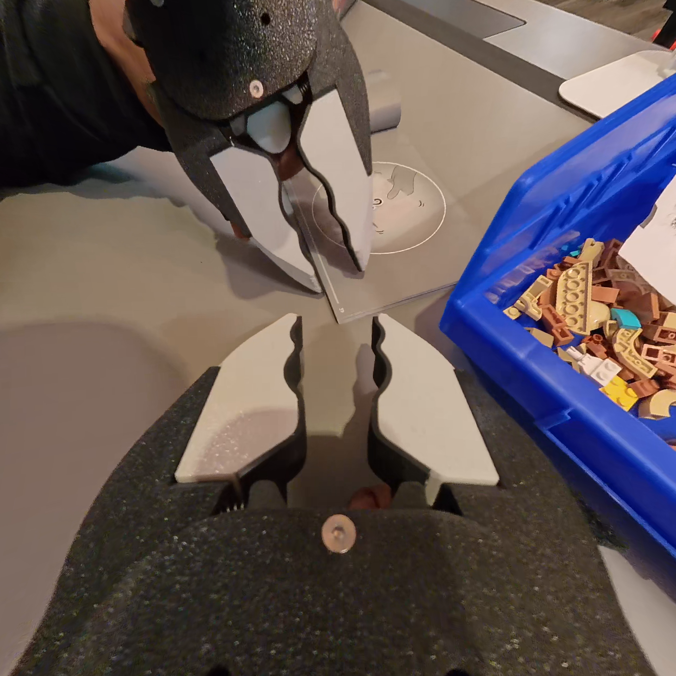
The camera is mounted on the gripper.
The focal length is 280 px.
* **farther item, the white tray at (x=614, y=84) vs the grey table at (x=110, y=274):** The white tray.
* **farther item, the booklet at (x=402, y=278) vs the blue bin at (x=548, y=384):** The booklet.
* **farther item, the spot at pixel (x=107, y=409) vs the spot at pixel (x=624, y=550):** The spot at pixel (x=107, y=409).
